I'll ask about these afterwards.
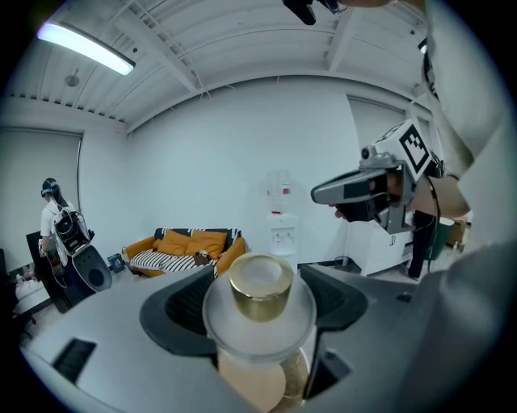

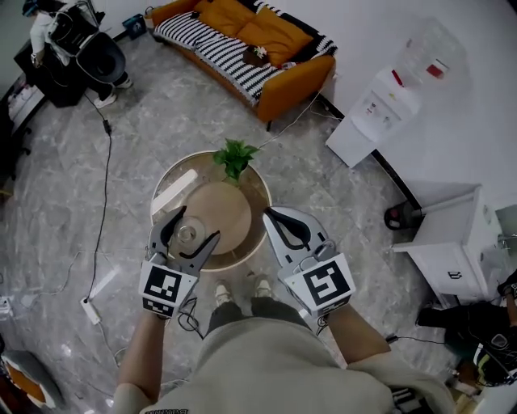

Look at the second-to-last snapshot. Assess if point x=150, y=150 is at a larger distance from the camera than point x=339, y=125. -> Yes
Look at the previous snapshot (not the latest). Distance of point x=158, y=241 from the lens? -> ~1.69 metres
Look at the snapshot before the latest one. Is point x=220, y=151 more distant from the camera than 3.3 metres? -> No
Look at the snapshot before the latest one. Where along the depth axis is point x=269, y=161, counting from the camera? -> ~1.50 metres
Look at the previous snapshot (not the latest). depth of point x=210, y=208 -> ~1.71 metres
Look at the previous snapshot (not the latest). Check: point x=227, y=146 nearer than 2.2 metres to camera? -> Yes
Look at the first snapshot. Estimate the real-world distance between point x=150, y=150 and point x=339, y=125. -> ~3.19 metres
